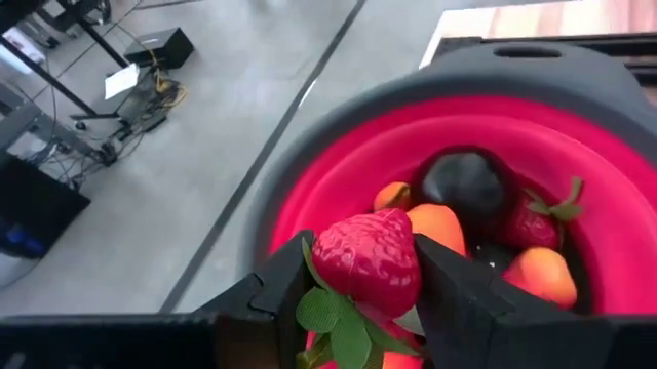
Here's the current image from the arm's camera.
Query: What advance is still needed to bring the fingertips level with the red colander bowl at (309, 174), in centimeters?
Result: Approximately 9.5 cm.
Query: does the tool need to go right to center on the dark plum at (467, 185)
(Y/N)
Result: Y.
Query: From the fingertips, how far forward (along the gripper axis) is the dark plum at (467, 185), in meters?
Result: Approximately 0.066 m.
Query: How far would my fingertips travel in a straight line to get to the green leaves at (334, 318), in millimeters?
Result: Approximately 30 mm.
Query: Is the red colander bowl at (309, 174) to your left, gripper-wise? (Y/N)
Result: Y.
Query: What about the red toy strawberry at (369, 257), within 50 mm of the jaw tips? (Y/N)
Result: Y.
